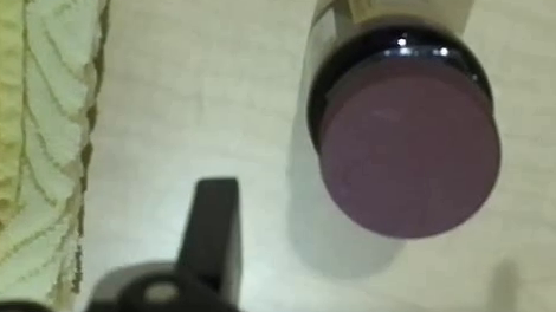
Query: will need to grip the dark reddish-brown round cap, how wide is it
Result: 3.8 cm or so.
